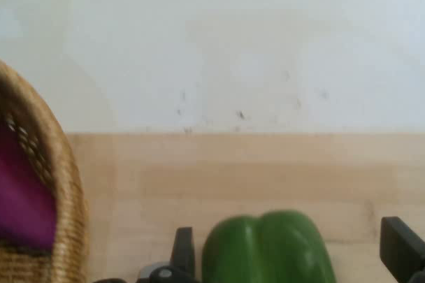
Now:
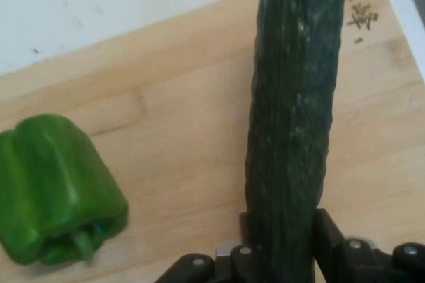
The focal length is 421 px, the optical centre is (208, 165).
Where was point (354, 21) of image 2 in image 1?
out of view
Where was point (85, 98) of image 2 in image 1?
[302, 190]
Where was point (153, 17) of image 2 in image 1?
[398, 127]
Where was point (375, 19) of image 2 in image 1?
out of view
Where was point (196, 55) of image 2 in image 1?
out of view
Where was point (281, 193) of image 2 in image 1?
out of view
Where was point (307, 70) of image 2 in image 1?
out of view
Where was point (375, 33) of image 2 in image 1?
out of view
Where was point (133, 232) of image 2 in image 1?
out of view
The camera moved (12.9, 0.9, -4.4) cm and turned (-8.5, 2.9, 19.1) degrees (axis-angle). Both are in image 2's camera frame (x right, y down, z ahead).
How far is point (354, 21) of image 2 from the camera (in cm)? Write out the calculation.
Same point in image 1: out of view, so can't triangulate
Depth by eye ≈ 27.9 cm
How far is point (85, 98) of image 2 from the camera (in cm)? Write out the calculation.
Same point in image 1: (302, 190)
Lens distortion: small
With the camera's turn undone = (302, 190) rotated by (8.5, -2.9, -19.1) degrees = (273, 100)
Shift in x = 273 - 85 = 188 px
Pixels from centre = 273 - 208 = 65 px
Depth = (focal length · move right - pixels from centre · move ahead) / shift = (421 · 12.9 - 65 · (-4.4)) / 188 = (5430.9 - (-286)) / 188 = 5716.9 / 188 = 30.4 cm
